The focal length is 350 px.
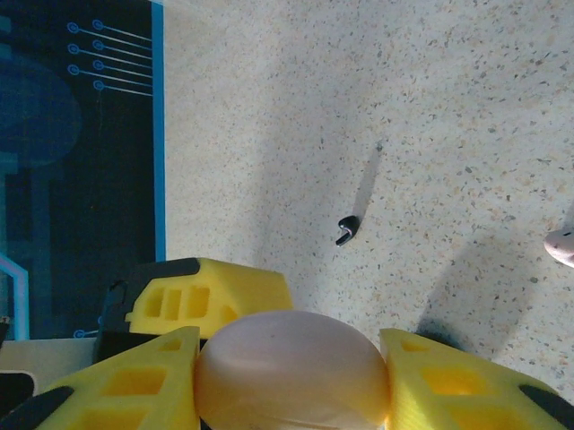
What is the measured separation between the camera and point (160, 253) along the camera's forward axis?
695mm

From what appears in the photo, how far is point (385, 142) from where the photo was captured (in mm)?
270

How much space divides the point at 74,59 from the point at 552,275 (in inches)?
29.30

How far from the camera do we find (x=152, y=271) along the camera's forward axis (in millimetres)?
131

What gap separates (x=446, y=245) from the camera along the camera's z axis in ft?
0.767

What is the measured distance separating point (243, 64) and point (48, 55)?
402 millimetres

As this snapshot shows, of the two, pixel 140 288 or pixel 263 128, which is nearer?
pixel 140 288

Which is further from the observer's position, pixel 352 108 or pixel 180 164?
pixel 180 164

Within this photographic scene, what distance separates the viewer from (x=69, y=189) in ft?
1.998

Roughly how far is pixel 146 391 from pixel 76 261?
655 millimetres

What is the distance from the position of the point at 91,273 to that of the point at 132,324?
58.6cm

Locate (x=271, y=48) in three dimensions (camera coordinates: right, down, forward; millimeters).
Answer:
(-19, -185, 381)

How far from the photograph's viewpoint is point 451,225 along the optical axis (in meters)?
0.231

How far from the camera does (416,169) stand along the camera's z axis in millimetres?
250

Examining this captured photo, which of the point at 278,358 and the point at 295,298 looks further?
the point at 295,298

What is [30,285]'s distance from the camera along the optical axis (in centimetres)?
57.1

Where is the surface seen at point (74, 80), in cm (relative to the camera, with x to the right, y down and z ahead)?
(-37.8, -24.6, 61.6)
